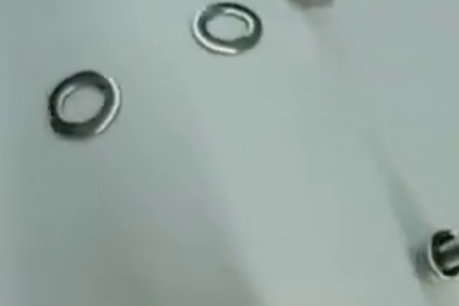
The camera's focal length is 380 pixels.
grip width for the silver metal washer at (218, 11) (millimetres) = 36
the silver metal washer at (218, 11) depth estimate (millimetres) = 189
